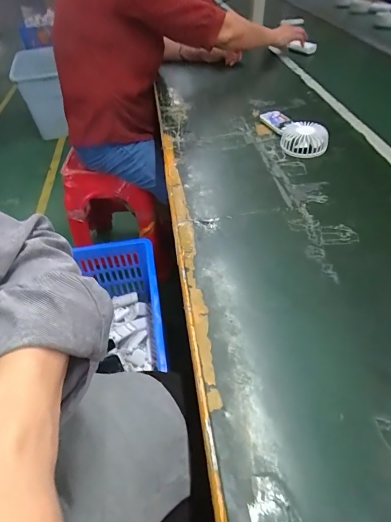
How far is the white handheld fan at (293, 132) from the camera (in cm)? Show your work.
Edge pixels: (259, 117), (329, 139)
True size: about 14.9 cm
Size in pixels = sqrt((329 - 259)^2 + (139 - 117)^2) = 73 px
Focal length: about 350 px
Depth = focal length * true size / size in pixels = 350 * 14.9 / 73 = 71.4 cm
